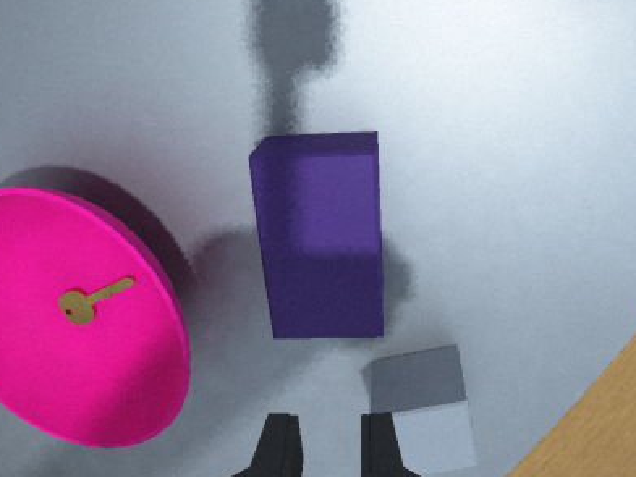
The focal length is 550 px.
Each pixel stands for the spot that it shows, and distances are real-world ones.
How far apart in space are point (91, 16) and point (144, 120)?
0.180 feet

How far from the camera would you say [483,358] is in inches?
10.73

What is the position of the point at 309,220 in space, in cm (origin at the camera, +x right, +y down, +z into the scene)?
(-0.3, -0.7, 21.5)

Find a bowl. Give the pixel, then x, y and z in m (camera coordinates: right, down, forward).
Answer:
[29, 332], at (-0.167, 0.051, 0.287)

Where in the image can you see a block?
(321,233)

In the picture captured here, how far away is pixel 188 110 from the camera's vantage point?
237mm

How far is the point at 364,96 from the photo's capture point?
22.6 centimetres

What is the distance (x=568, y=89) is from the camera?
0.697 feet

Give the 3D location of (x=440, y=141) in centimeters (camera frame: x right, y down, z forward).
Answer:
(5.2, -4.2, 23.0)

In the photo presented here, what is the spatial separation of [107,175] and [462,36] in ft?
0.57

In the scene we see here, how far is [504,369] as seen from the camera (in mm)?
274

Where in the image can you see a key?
[84,304]

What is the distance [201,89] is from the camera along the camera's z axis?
0.23m

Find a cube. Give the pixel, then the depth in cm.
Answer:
(426, 409), 23.5 cm

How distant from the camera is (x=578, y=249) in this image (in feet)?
0.79

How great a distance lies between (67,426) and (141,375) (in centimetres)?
5.5

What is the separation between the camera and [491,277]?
253 mm
